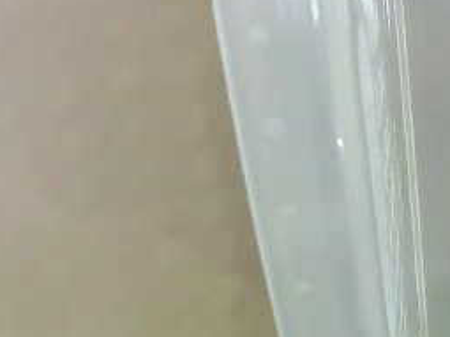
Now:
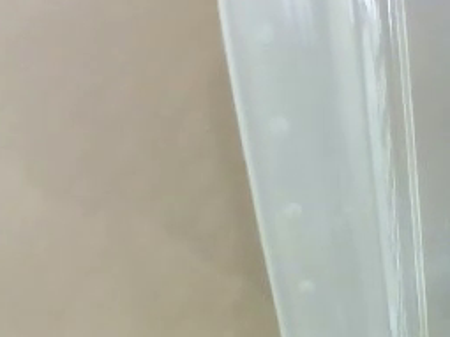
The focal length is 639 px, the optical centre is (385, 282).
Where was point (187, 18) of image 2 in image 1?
[186, 17]
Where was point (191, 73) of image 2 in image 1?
[189, 72]
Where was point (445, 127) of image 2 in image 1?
[444, 127]
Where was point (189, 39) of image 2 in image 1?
[187, 39]
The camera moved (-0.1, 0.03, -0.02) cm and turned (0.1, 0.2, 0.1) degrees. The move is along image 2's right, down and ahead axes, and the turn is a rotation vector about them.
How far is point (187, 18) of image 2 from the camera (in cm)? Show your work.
In image 1: (186, 17)
Lens distortion: too large to triangulate
Depth by eye ~ 13.5 cm
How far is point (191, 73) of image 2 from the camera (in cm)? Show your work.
In image 1: (189, 72)
Lens distortion: too large to triangulate
Depth by eye ~ 14.2 cm
